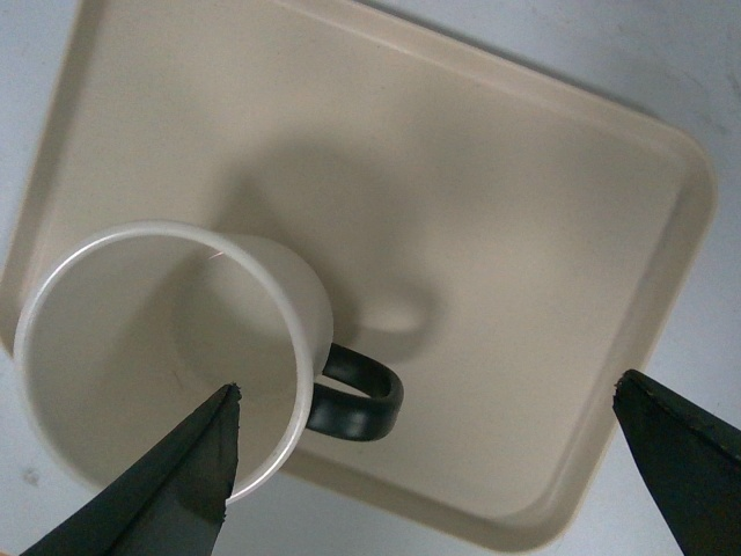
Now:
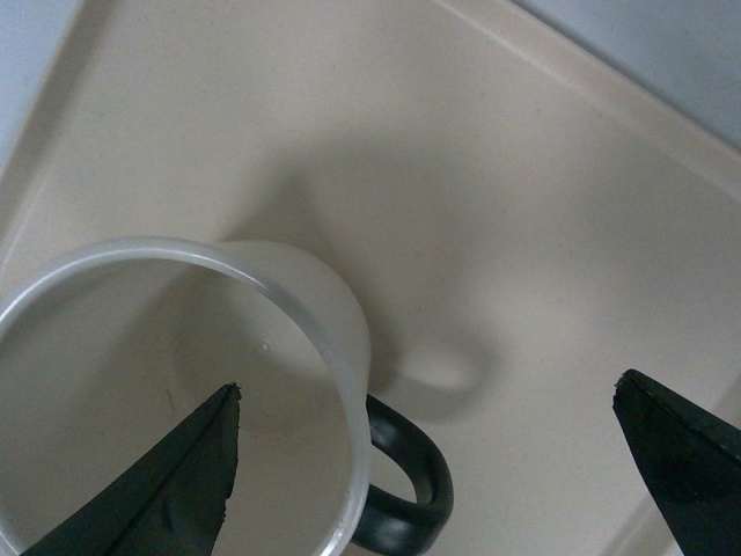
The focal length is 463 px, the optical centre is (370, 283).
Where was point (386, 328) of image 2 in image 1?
[343, 290]
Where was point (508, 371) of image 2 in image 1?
[451, 307]
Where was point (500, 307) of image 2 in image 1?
[432, 255]
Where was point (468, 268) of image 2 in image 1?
[399, 228]
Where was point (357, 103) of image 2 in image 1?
[284, 114]
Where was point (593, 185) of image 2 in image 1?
[486, 142]
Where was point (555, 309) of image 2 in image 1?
[477, 248]
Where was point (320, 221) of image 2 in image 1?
[273, 213]
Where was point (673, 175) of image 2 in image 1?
[548, 121]
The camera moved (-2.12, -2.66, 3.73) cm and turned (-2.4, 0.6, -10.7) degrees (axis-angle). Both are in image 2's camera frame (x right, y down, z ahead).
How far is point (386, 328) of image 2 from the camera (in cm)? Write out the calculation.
Same point in image 1: (343, 290)
Lens distortion: small
With the camera's turn undone = (343, 290) rotated by (2.4, -0.6, 10.7) degrees = (339, 265)
Disparity in y = 265 - 328 = -63 px
Pixels from centre = 265 - 283 = -18 px
Depth = (focal length * move down - pixels from centre * move ahead) / disparity = (463 * (-2.66) - (-18) * 3.73) / (-63) = (-1231.58 - (-67.14)) / (-63) = -1164.44 / (-63) = 18.5 cm
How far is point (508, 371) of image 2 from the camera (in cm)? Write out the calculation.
Same point in image 1: (451, 307)
Lens distortion: small
With the camera's turn undone = (451, 307) rotated by (2.4, -0.6, 10.7) degrees = (442, 302)
Disparity in y = 302 - 371 = -69 px
Pixels from centre = 302 - 283 = 19 px
Depth = (focal length * move down - pixels from centre * move ahead) / disparity = (463 * (-2.66) - 19 * 3.73) / (-69) = (-1231.58 - 70.87) / (-69) = -1302.45 / (-69) = 18.9 cm
